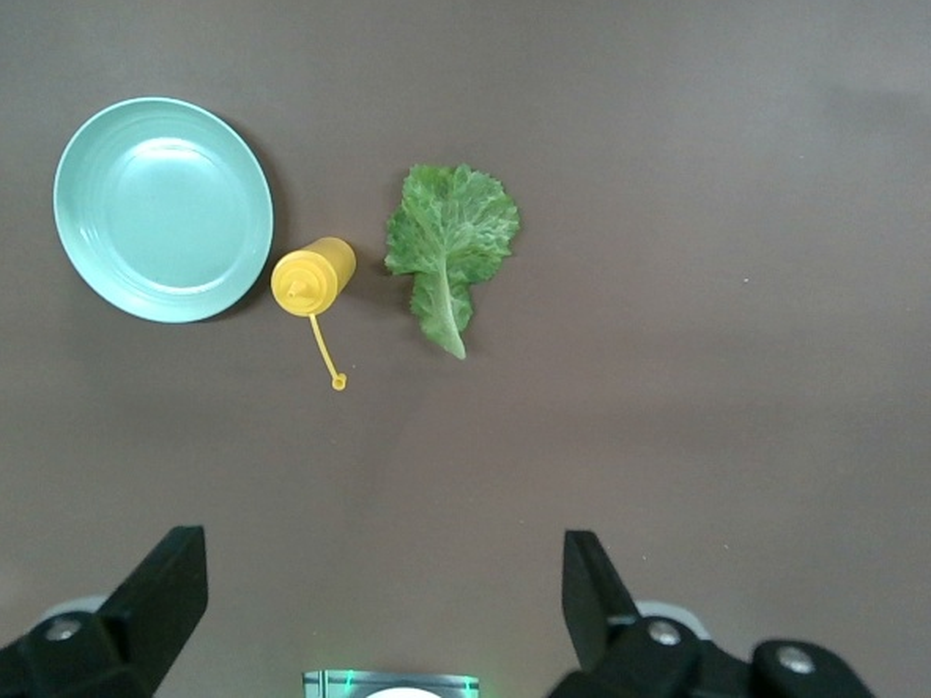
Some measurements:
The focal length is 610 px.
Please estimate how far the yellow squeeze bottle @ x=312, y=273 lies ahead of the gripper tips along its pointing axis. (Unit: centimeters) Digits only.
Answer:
27.0
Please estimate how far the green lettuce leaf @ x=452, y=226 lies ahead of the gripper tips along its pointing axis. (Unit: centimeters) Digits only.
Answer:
39.8
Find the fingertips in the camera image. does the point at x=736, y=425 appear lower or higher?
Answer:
higher
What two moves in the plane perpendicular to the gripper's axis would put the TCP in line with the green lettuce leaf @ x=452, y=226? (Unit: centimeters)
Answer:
3.4 right and 10.1 up
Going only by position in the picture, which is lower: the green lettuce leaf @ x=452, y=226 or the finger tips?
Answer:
the finger tips
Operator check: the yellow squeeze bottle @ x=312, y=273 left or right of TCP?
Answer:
left
